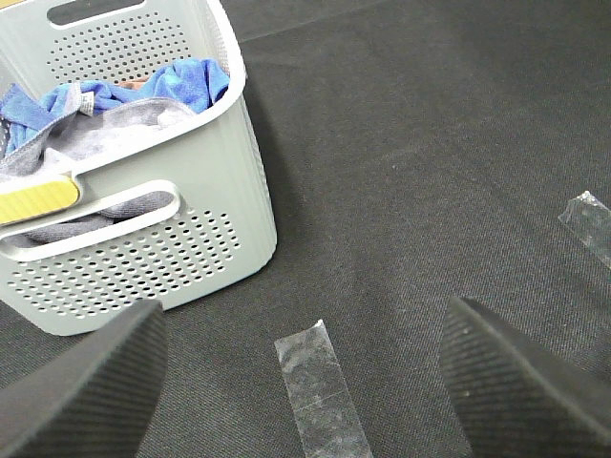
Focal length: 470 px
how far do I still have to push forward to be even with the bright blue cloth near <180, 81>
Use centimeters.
42.4 centimeters
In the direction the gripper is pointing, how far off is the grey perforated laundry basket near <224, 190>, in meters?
0.233 meters
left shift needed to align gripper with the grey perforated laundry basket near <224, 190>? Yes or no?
Yes
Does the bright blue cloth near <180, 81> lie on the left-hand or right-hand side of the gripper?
Left
